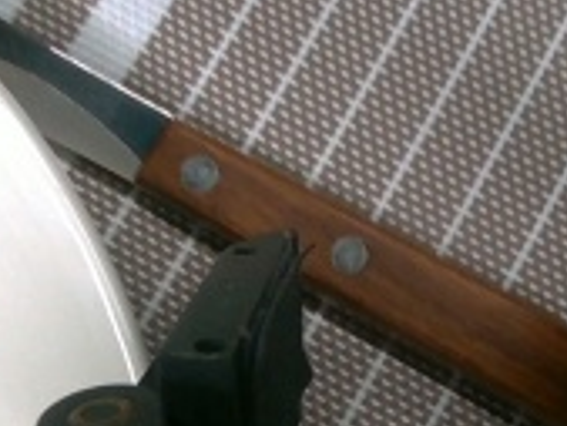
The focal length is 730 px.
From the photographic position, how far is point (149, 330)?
127 millimetres

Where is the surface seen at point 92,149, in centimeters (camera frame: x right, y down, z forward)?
(-3.2, -1.1, 13.2)

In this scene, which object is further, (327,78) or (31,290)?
(327,78)

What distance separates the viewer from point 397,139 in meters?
0.129

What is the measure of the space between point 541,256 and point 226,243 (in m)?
0.055

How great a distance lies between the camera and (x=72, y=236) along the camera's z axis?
93mm

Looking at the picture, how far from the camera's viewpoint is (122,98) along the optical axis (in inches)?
5.19

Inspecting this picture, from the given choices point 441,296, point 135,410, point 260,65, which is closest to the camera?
point 135,410

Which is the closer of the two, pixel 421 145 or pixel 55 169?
pixel 55 169

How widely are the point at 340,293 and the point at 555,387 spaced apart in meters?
0.037

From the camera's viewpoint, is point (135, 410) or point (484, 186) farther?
point (484, 186)

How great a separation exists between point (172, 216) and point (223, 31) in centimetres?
3.4

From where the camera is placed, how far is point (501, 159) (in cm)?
12.6

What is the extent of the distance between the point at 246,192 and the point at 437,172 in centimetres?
3.3

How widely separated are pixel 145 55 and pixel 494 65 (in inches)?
2.43

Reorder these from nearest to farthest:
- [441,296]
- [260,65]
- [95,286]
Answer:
[95,286] → [441,296] → [260,65]

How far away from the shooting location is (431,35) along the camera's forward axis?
131 millimetres

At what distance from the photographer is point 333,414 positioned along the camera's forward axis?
122 mm

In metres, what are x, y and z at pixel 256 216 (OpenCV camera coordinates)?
(-0.004, 0.001, 0.121)

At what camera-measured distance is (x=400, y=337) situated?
11.7 centimetres

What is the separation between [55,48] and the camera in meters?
0.135

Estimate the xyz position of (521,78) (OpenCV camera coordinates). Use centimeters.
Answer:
(4.3, -2.4, 12.8)
